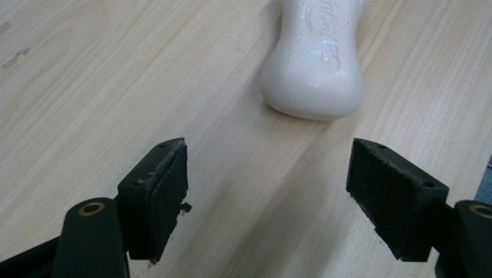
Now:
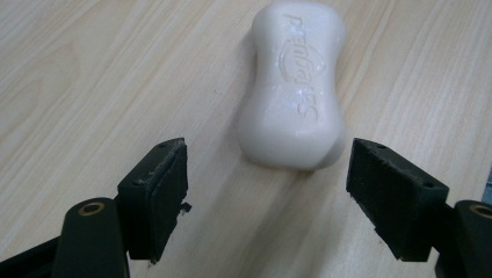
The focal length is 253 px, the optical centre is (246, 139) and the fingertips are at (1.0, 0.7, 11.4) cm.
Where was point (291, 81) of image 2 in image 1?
[316, 33]
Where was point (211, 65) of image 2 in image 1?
[236, 25]
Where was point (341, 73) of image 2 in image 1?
[361, 37]
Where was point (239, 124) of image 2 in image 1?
[262, 73]
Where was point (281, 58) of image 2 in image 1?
[307, 11]
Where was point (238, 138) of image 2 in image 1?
[261, 86]
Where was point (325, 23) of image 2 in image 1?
out of view
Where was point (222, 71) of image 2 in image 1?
[245, 31]
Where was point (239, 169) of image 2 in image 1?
[258, 120]
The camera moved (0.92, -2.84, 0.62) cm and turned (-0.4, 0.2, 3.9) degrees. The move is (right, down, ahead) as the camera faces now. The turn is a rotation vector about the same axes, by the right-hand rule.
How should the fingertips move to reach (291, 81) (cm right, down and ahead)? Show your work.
Same point in image 1: (316, 33)
Lens distortion: small
Corrected for the turn = (316, 33) rotated by (0.4, -0.2, -3.9) degrees = (308, 27)
Shift in y = 27 - 81 = -54 px
Pixels from centre = 27 - 139 = -112 px
Depth = (focal length * move down - pixels from centre * move ahead) / shift = (253 * (-2.84) - (-112) * 0.62) / (-54) = (-718.52 - (-69.44)) / (-54) = -649.08 / (-54) = 12.0 cm
Right of the camera = (x - centre x) * depth / focal length = (291 - 246) * 12.0 / 253 = 2.1 cm
Down from the camera = (y - centre y) * depth / focal length = (81 - 139) * 12.0 / 253 = -2.8 cm
Offset = (right, down, depth) - fingertips = (2.1, -2.8, 12.0) - (1.0, 0.7, 11.4) = (1.1, -3.5, 0.6) cm
If I closed now, would that point be between the fingertips? no
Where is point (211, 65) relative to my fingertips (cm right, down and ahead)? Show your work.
Same point in image 1: (236, 25)
Lens distortion: small
Corrected for the turn = (236, 25) rotated by (0.4, -0.2, -3.9) degrees = (227, 24)
Shift in y = 24 - 65 = -41 px
Pixels from centre = 24 - 139 = -115 px
Depth = (focal length * move down - pixels from centre * move ahead) / shift = (253 * (-2.84) - (-115) * 0.62) / (-41) = (-718.52 - (-71.3)) / (-41) = -647.22 / (-41) = 15.8 cm
Right of the camera = (x - centre x) * depth / focal length = (211 - 246) * 15.8 / 253 = -2.2 cm
Down from the camera = (y - centre y) * depth / focal length = (65 - 139) * 15.8 / 253 = -4.6 cm
Offset = (right, down, depth) - fingertips = (-2.2, -4.6, 15.8) - (1.0, 0.7, 11.4) = (-3.2, -5.3, 4.4) cm
If I closed now, would that point be between the fingertips? no
